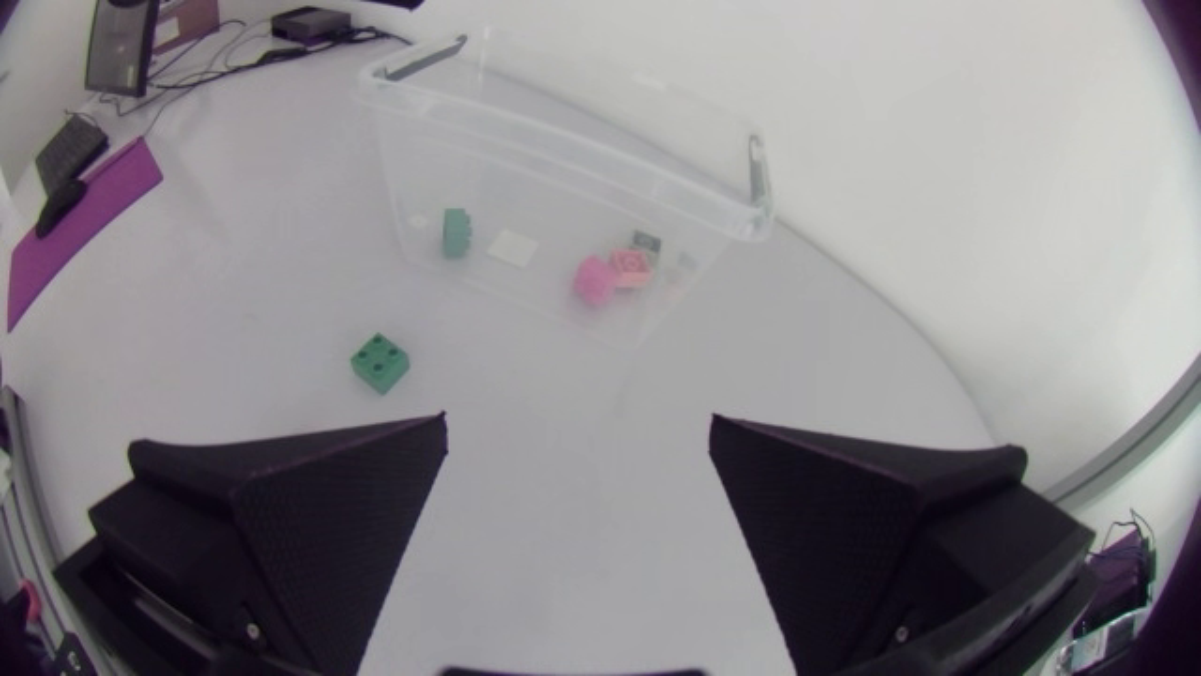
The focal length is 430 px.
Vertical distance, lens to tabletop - 28.5 cm
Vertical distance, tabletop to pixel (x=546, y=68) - 15.0 cm
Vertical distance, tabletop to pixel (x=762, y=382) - 0.0 cm
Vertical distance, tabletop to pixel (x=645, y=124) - 13.1 cm
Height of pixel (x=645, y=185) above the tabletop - 17.0 cm
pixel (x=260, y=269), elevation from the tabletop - 0.0 cm
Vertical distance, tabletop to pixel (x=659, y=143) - 11.9 cm
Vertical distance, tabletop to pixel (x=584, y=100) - 13.1 cm
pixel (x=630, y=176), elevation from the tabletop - 17.1 cm
